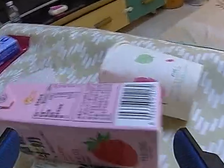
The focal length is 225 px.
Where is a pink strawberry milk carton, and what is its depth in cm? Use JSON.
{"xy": [76, 122], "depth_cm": 12.6}
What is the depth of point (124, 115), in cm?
12.3
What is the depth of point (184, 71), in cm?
18.4
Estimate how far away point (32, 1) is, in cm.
148.8
